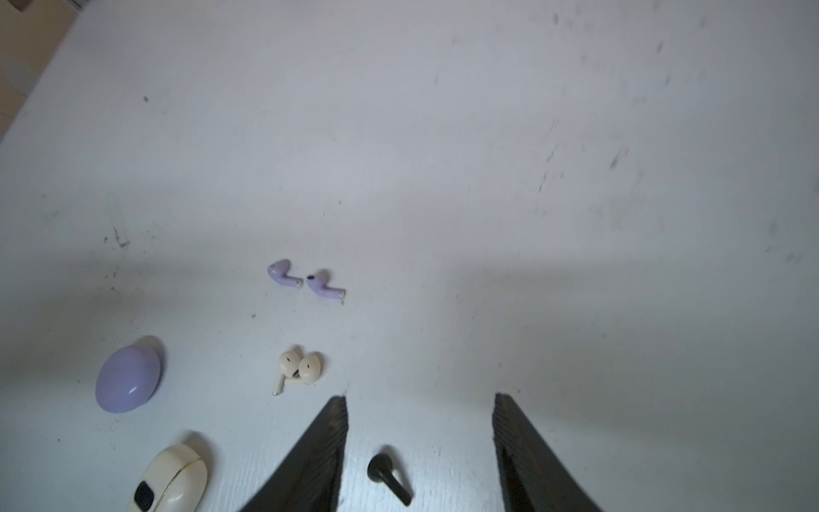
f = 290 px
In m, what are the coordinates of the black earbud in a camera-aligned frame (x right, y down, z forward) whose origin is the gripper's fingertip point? (-0.024, 0.081, 0.087)
